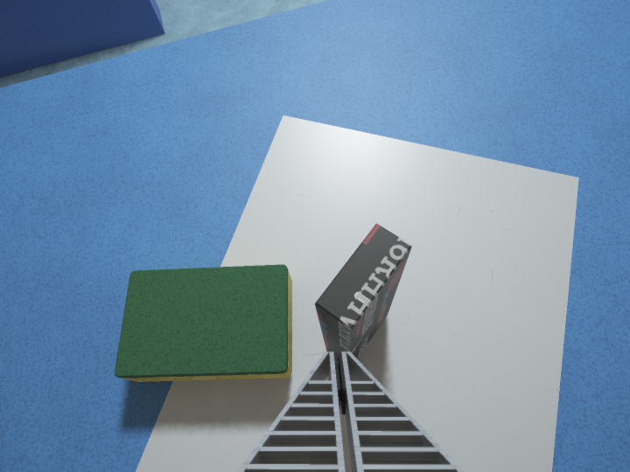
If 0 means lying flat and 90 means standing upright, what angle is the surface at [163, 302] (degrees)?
0 deg
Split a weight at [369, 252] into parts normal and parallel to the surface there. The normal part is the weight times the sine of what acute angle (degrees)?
90 deg
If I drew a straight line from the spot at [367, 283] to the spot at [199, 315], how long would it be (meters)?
0.15 m
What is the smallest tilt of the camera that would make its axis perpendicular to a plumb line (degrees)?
66 deg
